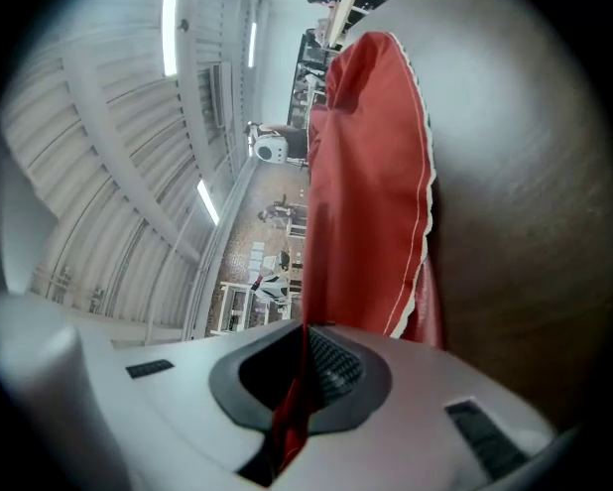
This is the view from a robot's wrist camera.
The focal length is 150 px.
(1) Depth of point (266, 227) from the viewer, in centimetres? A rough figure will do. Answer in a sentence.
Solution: The z-distance from the camera to point (266, 227) is 425 cm.
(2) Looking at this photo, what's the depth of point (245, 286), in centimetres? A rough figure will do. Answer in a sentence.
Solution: Seen from the camera, point (245, 286) lies at a depth of 284 cm.
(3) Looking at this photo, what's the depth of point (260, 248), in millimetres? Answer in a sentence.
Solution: The z-distance from the camera to point (260, 248) is 3922 mm.
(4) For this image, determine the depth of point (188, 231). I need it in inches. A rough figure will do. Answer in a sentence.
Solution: Point (188, 231) appears at a camera distance of 106 in.
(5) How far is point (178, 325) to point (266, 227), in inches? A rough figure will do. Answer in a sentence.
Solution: Going straight from point (178, 325) to point (266, 227) covers 133 in.
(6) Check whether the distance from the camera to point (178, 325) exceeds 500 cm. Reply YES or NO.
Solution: NO.
